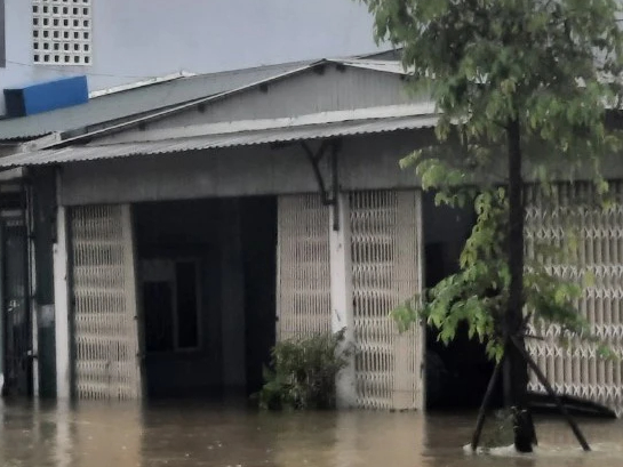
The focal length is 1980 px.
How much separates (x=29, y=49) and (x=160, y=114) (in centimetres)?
673

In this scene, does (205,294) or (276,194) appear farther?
(205,294)

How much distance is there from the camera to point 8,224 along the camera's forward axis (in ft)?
87.0

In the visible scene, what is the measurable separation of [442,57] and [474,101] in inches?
17.3

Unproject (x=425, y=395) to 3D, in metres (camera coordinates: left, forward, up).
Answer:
(-1.22, 21.46, -1.74)

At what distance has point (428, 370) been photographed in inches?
893

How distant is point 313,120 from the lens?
78.0ft

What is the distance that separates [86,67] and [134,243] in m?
7.33

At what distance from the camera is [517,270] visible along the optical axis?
16.2m

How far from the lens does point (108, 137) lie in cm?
2472

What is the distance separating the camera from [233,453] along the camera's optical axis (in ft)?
58.3

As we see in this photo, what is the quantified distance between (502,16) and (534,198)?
4462 millimetres

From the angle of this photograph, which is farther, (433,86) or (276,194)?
(276,194)

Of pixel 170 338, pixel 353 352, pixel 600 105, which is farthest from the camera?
pixel 170 338

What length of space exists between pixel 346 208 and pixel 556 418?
11.5 ft

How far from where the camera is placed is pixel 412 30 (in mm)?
16000

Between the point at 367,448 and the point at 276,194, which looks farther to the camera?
the point at 276,194

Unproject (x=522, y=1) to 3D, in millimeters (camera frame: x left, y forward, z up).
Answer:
(-1663, 15741, 1829)

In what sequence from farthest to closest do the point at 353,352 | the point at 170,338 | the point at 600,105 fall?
the point at 170,338, the point at 353,352, the point at 600,105

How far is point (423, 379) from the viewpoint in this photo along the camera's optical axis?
833 inches

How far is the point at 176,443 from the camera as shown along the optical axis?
62.3 feet

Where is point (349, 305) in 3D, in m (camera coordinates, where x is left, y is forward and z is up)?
(-0.41, 21.94, -0.79)

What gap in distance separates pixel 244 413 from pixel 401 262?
2.72 metres
